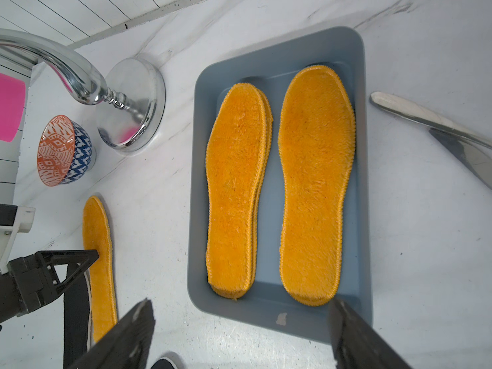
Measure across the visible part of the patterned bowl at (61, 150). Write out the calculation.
True size ≈ 12.0 cm
Edges: (50, 120), (73, 181)
Size in pixels = √((73 − 50)² + (181 − 120)²) = 65 px
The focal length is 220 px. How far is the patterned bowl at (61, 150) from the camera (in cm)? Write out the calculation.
Depth = focal length × true size / size in pixels = 220 × 12.0 / 65 = 40.6 cm
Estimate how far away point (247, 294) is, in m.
0.264
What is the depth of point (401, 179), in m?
0.212
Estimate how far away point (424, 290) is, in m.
0.196
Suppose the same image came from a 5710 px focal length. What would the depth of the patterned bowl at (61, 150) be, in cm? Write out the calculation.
Depth = focal length × true size / size in pixels = 5710 × 12.0 / 65 = 1054.2 cm
